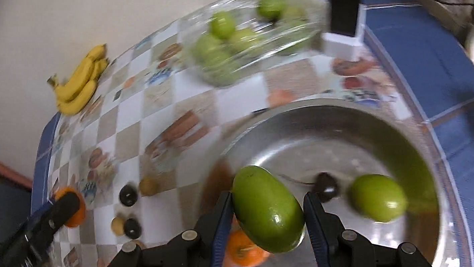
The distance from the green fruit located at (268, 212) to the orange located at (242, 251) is 7.8 centimetres.
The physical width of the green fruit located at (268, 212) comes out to 3.4 centimetres.
